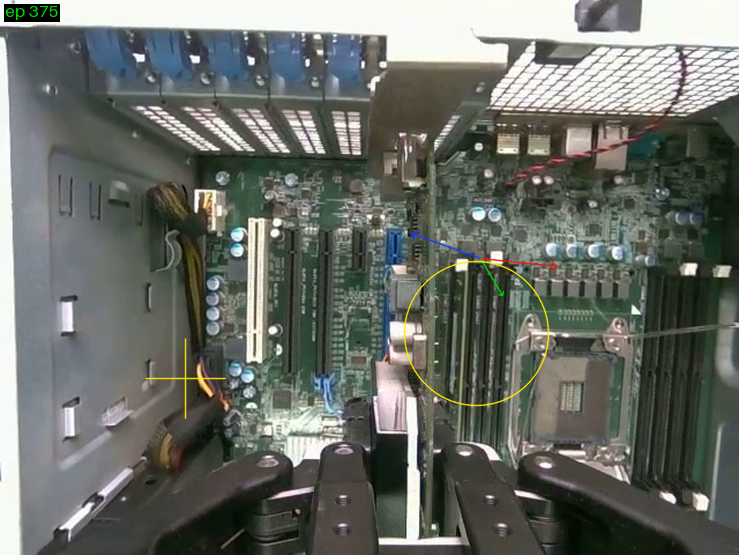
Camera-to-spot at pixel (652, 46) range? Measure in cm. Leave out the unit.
13.0
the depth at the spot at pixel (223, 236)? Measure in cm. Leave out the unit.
27.8
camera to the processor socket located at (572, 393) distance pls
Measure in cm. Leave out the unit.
28.6
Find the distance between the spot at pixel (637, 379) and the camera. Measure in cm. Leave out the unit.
28.7
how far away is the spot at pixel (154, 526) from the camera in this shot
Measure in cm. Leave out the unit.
7.8
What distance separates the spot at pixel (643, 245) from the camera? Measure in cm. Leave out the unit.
28.0
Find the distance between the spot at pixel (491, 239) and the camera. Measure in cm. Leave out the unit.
28.0
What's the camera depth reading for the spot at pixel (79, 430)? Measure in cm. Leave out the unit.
16.9
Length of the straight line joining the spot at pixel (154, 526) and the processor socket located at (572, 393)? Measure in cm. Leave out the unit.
26.7
